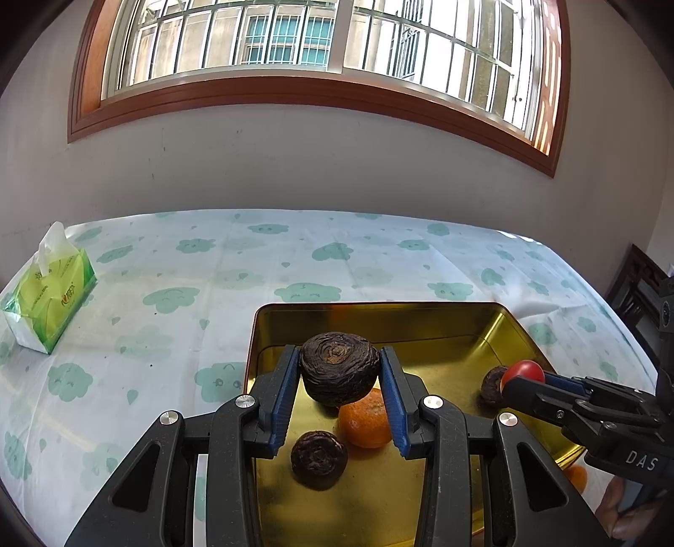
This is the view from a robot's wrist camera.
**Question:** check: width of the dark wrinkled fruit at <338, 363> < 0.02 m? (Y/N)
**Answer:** N

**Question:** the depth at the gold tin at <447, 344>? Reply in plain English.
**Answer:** In camera coordinates, the gold tin at <447, 344> has a depth of 0.242 m.

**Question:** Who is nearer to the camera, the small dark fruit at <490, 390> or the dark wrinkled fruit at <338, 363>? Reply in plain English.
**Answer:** Of the dark wrinkled fruit at <338, 363> and the small dark fruit at <490, 390>, the one nearer the lens is the dark wrinkled fruit.

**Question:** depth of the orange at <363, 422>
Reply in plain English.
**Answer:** Relative to the camera, the orange at <363, 422> sits at a depth of 0.141 m.

